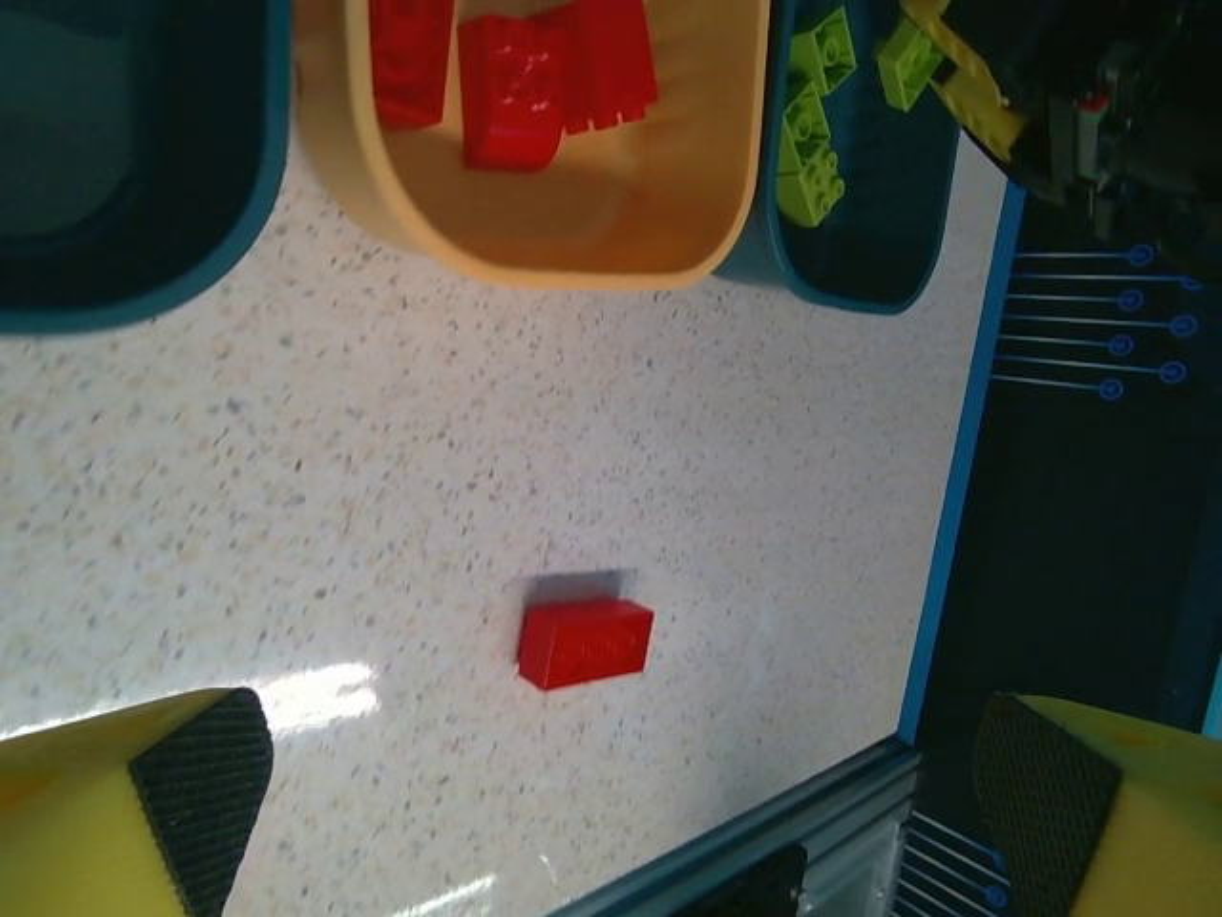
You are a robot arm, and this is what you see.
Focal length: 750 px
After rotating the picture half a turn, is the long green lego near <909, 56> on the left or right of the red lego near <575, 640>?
Left
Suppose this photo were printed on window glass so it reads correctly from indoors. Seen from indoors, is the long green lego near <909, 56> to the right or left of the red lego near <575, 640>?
Right
